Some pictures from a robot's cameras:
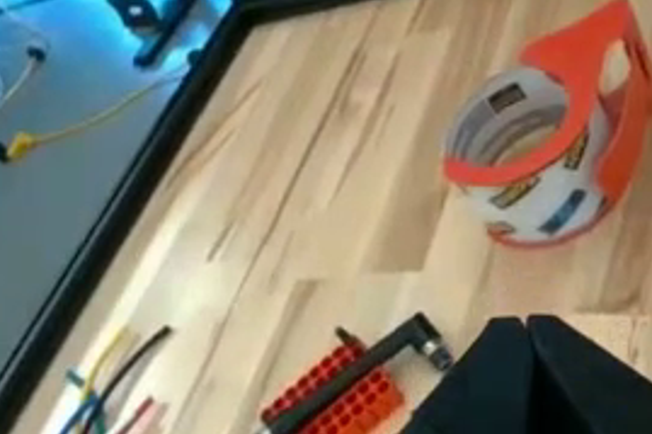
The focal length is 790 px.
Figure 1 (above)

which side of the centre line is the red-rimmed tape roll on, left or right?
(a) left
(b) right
(b)
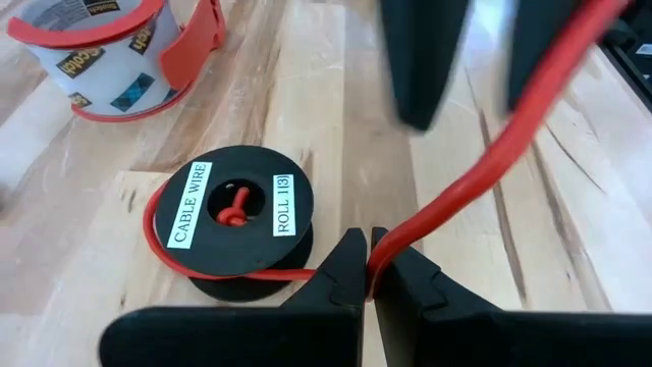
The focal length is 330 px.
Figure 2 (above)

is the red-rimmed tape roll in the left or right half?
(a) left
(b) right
(a)
